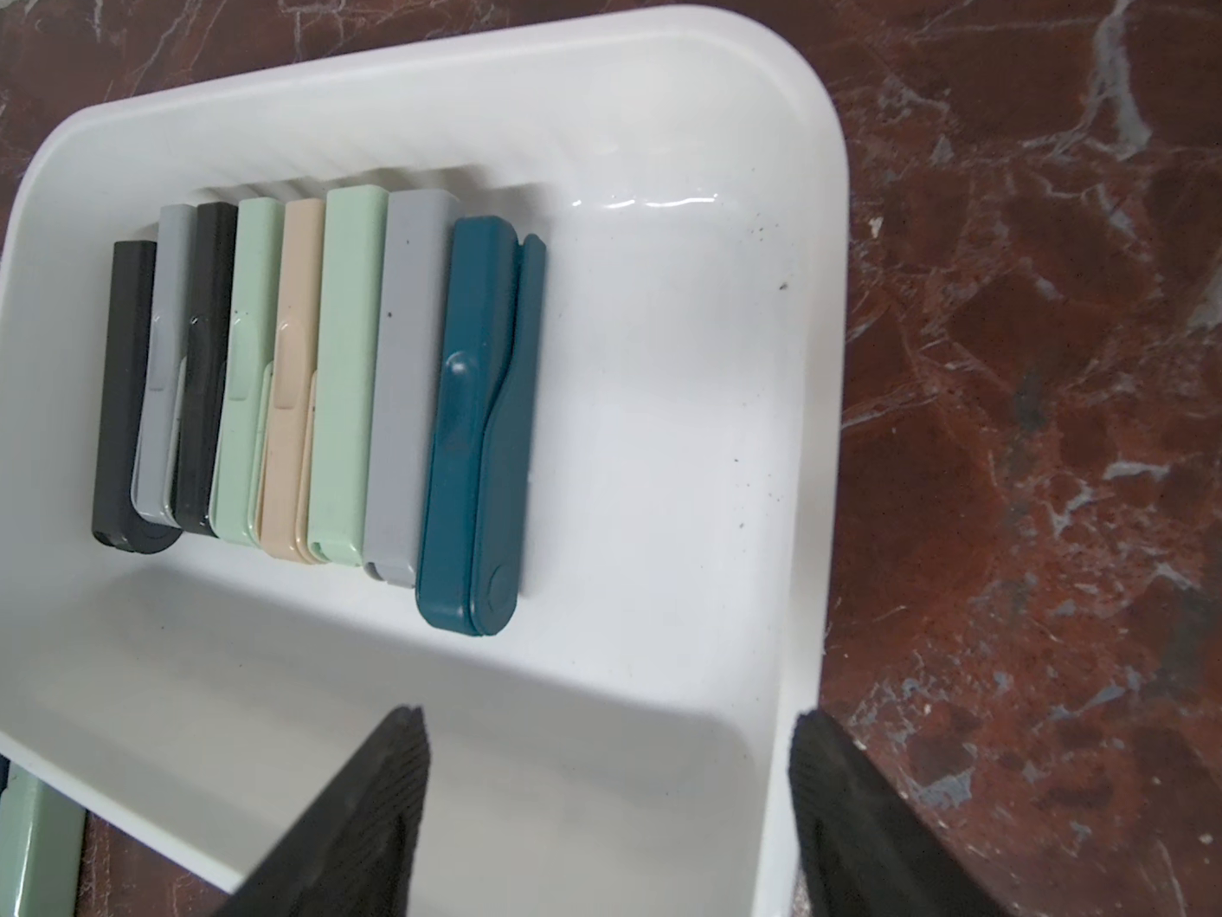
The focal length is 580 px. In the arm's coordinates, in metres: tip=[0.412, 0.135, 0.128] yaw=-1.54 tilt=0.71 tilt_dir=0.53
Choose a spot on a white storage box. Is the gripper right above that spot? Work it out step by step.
White storage box: pixel (185, 681)
Spot straight below the gripper: (731, 608)
Offset right in the image ~ -0.255 m
Offset up in the image ~ -0.046 m
Image right, in the arm's axes = (cos(yaw), sin(yaw)) = (cos(-1.54), sin(-1.54)) = (0.031, -1.000)
Image up, in the arm's axes = (-sin(yaw), cos(yaw)) = (1.000, 0.031)
Move = offset right * image right + offset up * image up = -0.255 * (0.031, -1.000) + (-0.046) * (1.000, 0.031) = (-0.054, 0.254) m
Target = tip + move = (0.412, 0.135) + (-0.054, 0.254) = (0.358, 0.389) m
Length of the move = sqrt((-0.054)**2 + 0.254**2) = 0.260 m
Lined up (within 0.02 m)? 0.260 >= 0.02, so no
